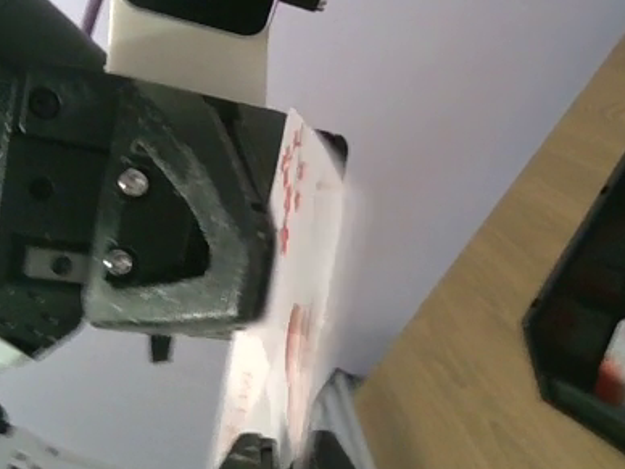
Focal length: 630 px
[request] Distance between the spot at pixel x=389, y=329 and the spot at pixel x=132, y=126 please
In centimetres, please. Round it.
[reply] about 66 cm
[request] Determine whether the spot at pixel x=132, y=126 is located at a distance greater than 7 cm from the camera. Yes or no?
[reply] yes
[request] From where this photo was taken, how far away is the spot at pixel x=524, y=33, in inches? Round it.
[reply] about 27 in
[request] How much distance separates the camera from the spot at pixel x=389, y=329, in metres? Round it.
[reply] about 0.78 m
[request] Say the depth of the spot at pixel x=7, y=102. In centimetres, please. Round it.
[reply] about 22 cm
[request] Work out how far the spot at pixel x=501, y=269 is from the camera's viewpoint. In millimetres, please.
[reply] about 629 mm
